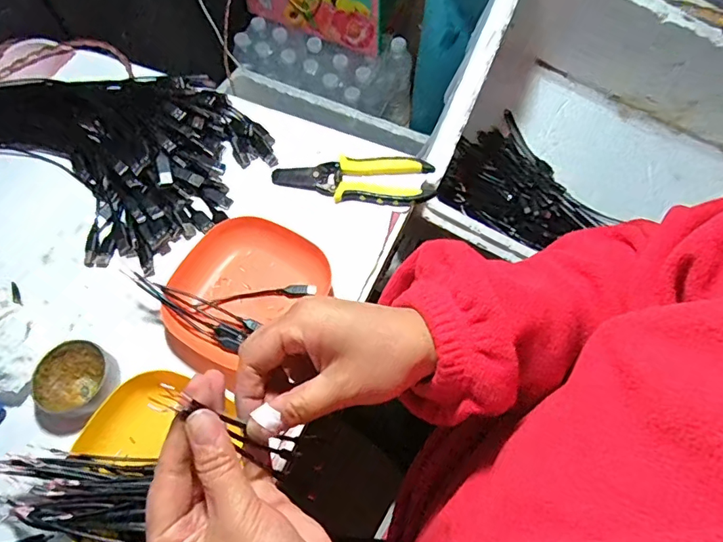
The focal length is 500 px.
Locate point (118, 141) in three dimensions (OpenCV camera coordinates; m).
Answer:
(-0.260, -0.139, 0.531)

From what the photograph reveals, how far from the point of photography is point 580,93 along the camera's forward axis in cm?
75.1

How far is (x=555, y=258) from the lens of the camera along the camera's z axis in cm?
35.0

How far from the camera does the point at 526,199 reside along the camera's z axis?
648 millimetres

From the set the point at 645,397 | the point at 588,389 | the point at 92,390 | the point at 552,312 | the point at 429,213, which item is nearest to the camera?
the point at 645,397

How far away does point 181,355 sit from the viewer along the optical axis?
1.490 feet

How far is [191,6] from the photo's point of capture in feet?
2.924

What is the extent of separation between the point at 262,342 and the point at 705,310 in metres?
0.226

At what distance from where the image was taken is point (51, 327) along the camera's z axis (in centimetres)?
47.0

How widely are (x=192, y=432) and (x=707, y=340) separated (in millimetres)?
250

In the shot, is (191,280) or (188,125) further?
(188,125)

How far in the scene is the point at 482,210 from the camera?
2.090 feet

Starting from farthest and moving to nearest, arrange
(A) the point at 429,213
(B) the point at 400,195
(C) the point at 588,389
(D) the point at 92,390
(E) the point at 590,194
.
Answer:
(E) the point at 590,194 → (A) the point at 429,213 → (B) the point at 400,195 → (D) the point at 92,390 → (C) the point at 588,389

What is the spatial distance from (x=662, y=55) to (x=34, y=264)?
30.56 inches

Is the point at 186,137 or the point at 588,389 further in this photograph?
the point at 186,137

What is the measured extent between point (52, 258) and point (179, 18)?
58.4 centimetres

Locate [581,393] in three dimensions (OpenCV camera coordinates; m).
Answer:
(0.123, 0.068, 0.276)

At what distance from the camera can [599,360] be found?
27.7 centimetres

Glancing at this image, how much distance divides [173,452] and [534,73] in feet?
2.371

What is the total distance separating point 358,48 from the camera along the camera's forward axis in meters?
1.015

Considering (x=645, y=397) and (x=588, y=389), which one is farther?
(x=588, y=389)

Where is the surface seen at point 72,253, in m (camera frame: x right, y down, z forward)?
(-0.297, -0.018, 0.508)

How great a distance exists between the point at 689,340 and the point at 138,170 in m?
0.500
